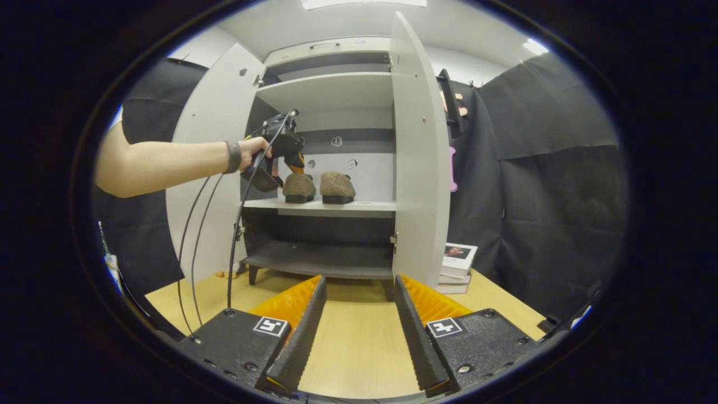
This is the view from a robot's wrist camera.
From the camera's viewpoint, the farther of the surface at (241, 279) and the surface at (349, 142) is the surface at (349, 142).
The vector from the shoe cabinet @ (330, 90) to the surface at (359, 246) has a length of 66 cm.
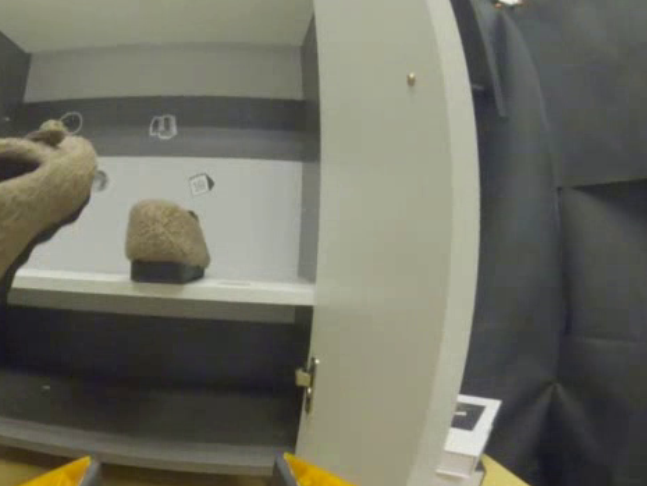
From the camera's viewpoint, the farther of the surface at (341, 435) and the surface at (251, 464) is the surface at (251, 464).
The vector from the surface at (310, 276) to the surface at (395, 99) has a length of 37 cm.
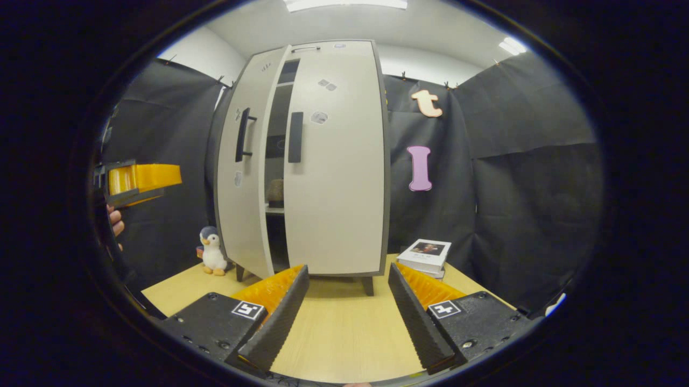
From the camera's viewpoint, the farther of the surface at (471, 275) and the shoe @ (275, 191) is the surface at (471, 275).
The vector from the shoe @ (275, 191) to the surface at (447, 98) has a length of 133 cm.
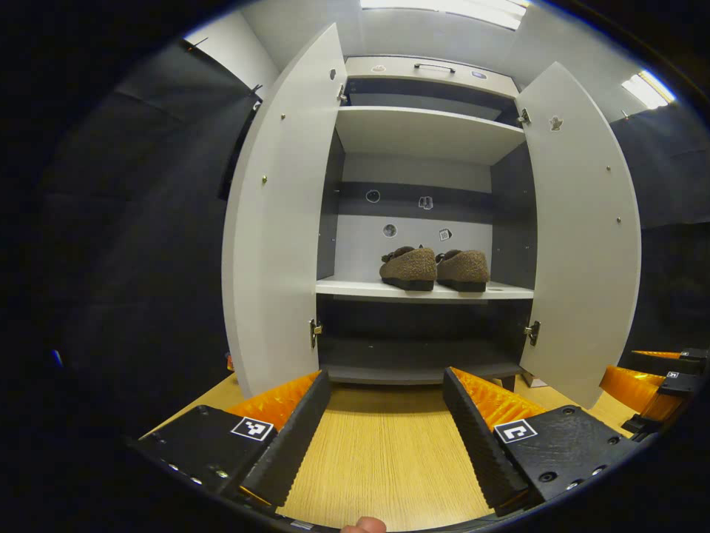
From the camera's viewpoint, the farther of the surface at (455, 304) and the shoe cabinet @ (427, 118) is the surface at (455, 304).
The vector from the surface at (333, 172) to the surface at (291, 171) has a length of 30 cm.
